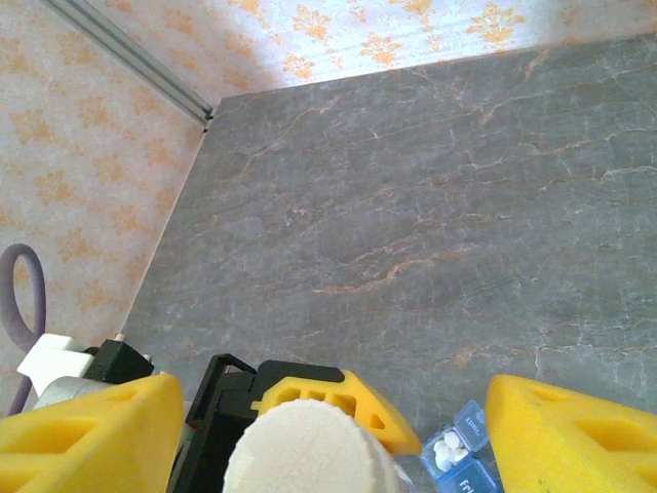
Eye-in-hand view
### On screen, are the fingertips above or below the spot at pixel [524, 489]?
The fingertips appear above the spot at pixel [524, 489] in the frame.

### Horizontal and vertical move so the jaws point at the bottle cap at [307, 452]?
Go 0.7 cm left and 1.9 cm down.

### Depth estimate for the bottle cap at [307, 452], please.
10.1 cm.

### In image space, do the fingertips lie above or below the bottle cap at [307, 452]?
The fingertips appear above the bottle cap at [307, 452] in the picture.

